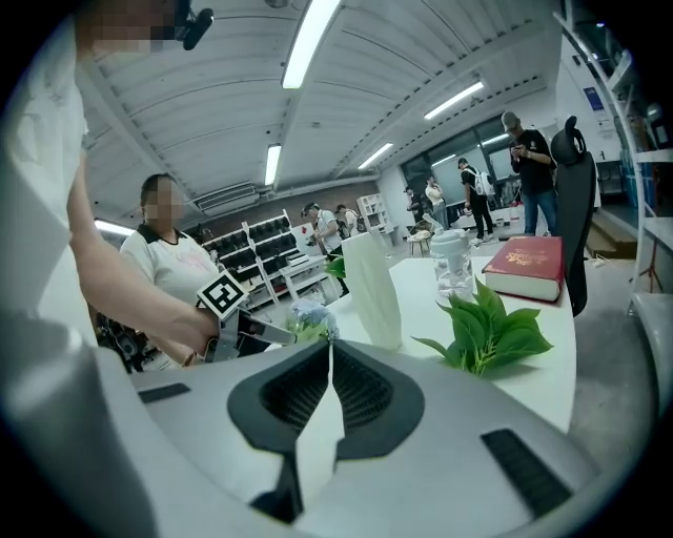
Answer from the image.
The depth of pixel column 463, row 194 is 336.6 cm.
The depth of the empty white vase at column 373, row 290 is 22.7 cm.
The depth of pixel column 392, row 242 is 509.3 cm.
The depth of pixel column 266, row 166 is 240.7 cm.
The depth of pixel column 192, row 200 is 246.2 cm.
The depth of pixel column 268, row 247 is 360.3 cm.
